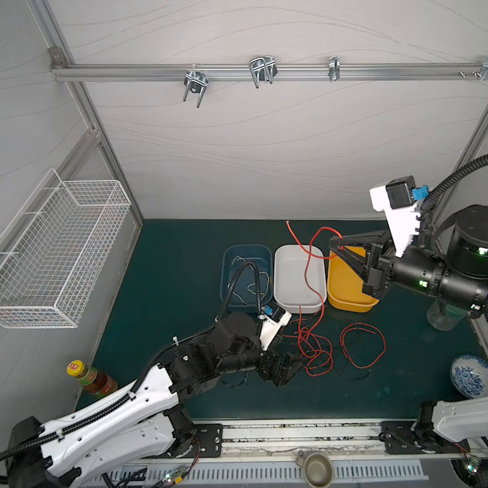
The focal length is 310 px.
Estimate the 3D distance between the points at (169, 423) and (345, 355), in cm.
49.3
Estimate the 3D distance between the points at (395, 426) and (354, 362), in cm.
17.7
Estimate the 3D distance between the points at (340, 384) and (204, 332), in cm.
47.0
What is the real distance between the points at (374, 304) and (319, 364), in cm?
24.0
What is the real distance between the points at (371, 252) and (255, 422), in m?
0.600
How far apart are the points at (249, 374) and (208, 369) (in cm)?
13.1
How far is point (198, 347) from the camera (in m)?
0.571
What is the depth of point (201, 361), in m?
0.551
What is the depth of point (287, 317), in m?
0.640
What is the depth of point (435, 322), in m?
0.953
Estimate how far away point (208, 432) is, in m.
0.755
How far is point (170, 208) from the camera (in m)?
1.219
